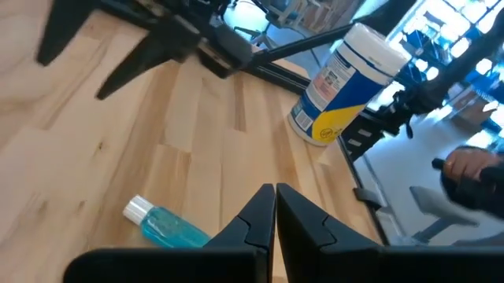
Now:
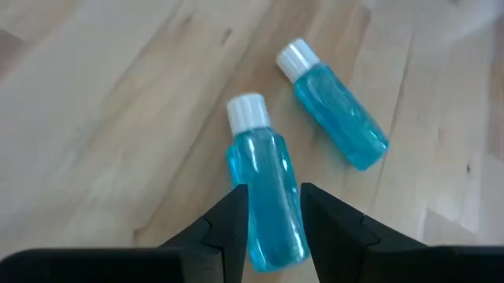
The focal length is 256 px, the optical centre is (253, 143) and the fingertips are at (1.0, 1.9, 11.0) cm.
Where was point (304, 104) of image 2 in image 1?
[151, 240]
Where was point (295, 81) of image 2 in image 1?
[140, 223]
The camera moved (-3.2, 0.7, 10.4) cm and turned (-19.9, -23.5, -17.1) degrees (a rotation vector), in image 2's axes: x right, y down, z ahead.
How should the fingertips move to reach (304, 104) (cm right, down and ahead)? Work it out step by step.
In image 1: (151, 240)
Lens distortion: small
Without the rotation = (151, 240) rotated by (19.9, 23.5, 17.1) degrees = (254, 128)
Parallax in x = 254 - 304 = -50 px
Pixels from centre = 254 - 253 = 1 px
Depth = (focal length × move right - pixels from centre × move ahead) / parallax = (256 × (-3.2) - 1 × 10.4) / (-50) = (-819.2 - 10.4) / (-50) = -829.6 / (-50) = 16.6 cm
Right of the camera = (x - centre x) × depth / focal length = (304 - 253) × 16.6 / 256 = 3.3 cm
Down from the camera = (y - centre y) × depth / focal length = (104 - 143) × 16.6 / 256 = -2.5 cm
Offset = (right, down, depth) - fingertips = (3.3, -2.5, 16.6) - (1.0, 1.9, 11.0) = (2.3, -4.4, 5.6) cm
If I closed now, would that point be between the fingertips? no
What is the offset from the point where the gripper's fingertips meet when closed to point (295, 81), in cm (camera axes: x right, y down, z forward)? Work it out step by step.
In image 1: (140, 223)
Lens distortion: small
Without the rotation = (140, 223) rotated by (19.9, 23.5, 17.1) degrees = (249, 111)
Parallax in x = 249 - 295 = -46 px
Pixels from centre = 249 - 253 = -4 px
Depth = (focal length × move right - pixels from centre × move ahead) / parallax = (256 × (-3.2) - (-4) × 10.4) / (-46) = (-819.2 - (-41.6)) / (-46) = -777.6 / (-46) = 16.9 cm
Right of the camera = (x - centre x) × depth / focal length = (295 - 253) × 16.9 / 256 = 2.8 cm
Down from the camera = (y - centre y) × depth / focal length = (81 - 143) × 16.9 / 256 = -4.1 cm
Offset = (right, down, depth) - fingertips = (2.8, -4.1, 16.9) - (1.0, 1.9, 11.0) = (1.8, -6.0, 5.9) cm
If I closed now, would that point be between the fingertips? no
